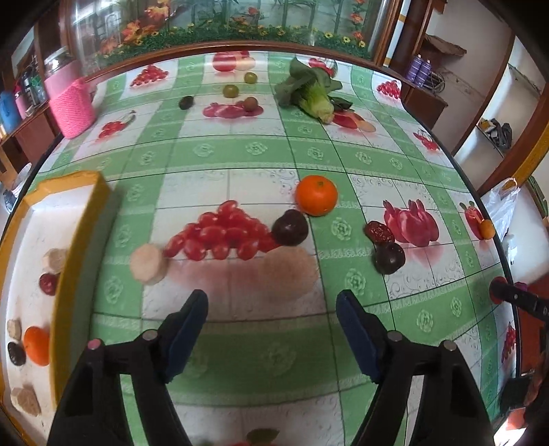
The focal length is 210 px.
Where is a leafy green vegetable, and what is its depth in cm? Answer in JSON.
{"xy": [307, 87], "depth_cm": 24.5}
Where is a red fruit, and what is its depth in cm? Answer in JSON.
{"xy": [193, 248], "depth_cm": 15.3}
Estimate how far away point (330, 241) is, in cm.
17.0
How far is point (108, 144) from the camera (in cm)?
21.1
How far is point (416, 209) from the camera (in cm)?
20.5
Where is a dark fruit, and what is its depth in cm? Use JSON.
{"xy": [290, 228], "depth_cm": 14.9}
